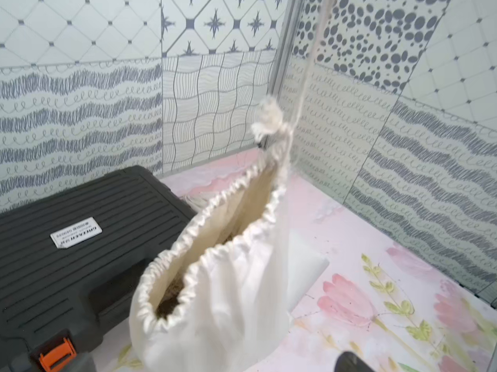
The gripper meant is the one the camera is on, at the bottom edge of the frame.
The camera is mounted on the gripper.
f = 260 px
- 93 millimeters forward along the gripper axis — would that still leave it short of the orange latch at pixel (56, 358)?
- yep
- Work out how far left or right the orange latch at pixel (56, 358) is from the claw.
- left by 195 millimeters
- How far from the camera would you say the black ribbed tool case at pixel (40, 290) is?
- 359 millimeters
- For the next grasp on the black ribbed tool case at pixel (40, 290), shift left or shift right?
- left
